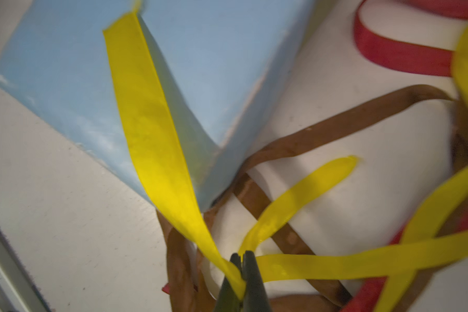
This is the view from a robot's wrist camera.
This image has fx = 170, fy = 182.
One statement says the loose yellow ribbon at (155, 129) is right of the image centre; another says it is left. Which should be rejected, the first or the second? -> the first
To blur out the loose yellow ribbon at (155, 129) for privacy, which half of the image can stay sharp, left or right? -> right
